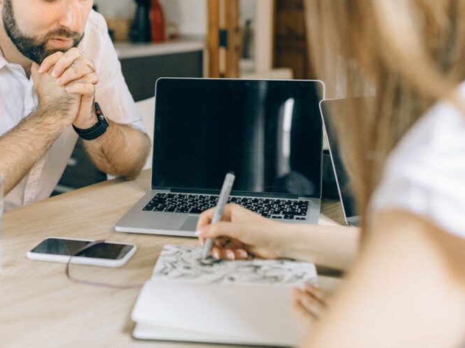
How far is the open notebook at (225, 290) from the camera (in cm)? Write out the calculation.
Edges: (131, 313), (300, 323)
True size parallel to the image plane ~ 21.6 cm
Size in the image = sqrt((300 - 131)**2 + (323 - 313)**2) = 169 px
Focal length ~ 620 px
Depth = focal length * true size / size in the image = 620 * 21.6 / 169 = 79.2 cm
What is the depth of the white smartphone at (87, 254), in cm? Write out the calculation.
Edges: (33, 247), (132, 256)
True size parallel to the image plane ~ 15.7 cm
Size in the image = sqrt((132 - 33)**2 + (256 - 247)**2) = 99 px
Depth = focal length * true size / size in the image = 620 * 15.7 / 99 = 98.3 cm
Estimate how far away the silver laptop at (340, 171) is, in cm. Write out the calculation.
Edges: (330, 99), (347, 224)
True size parallel to the image plane ~ 24.7 cm
Size in the image = sqrt((347 - 330)**2 + (224 - 99)**2) = 126 px
Depth = focal length * true size / size in the image = 620 * 24.7 / 126 = 121.5 cm
